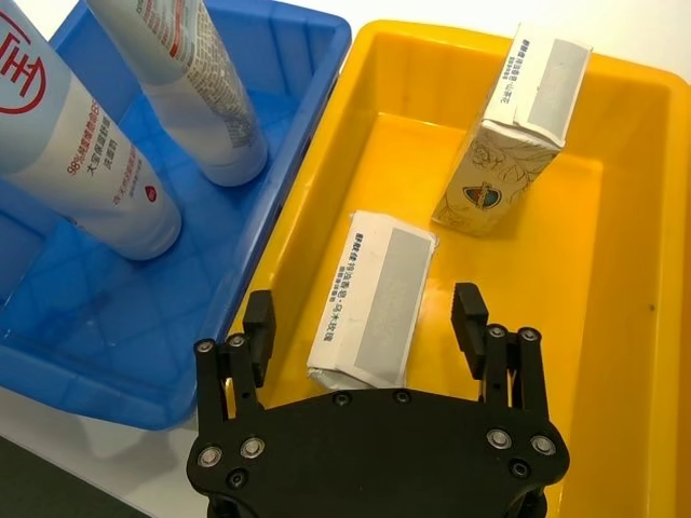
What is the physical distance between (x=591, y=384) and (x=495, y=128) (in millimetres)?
137

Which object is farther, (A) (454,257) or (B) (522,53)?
(A) (454,257)

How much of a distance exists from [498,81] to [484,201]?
0.060 m

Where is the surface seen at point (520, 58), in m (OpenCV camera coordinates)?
(0.074, -0.085, 0.180)

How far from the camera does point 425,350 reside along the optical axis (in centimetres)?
23.6

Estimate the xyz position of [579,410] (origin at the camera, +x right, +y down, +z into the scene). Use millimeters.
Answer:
(119, 78, 215)

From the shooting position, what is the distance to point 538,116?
0.558 ft

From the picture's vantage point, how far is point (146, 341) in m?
0.249

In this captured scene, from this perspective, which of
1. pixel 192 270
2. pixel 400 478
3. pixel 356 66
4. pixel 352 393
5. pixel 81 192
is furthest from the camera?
pixel 192 270

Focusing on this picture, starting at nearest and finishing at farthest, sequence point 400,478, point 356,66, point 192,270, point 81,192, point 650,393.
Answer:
point 400,478, point 650,393, point 81,192, point 356,66, point 192,270

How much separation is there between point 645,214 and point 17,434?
0.354 m

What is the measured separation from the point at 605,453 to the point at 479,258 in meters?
0.115

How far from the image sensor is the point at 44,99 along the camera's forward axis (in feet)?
0.541

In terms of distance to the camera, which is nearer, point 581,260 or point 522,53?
point 522,53

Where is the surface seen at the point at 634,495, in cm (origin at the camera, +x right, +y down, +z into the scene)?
(10.6, 8.8, 15.6)

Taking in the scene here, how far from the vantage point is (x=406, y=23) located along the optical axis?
0.771ft

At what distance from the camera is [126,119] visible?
1.011ft

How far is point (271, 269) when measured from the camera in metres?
0.190

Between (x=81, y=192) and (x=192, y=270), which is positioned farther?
(x=192, y=270)

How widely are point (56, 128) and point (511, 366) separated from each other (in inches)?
7.79

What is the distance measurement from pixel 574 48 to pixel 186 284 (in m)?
0.238

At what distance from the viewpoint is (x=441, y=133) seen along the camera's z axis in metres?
0.285

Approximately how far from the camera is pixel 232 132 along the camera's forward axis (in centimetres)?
23.2
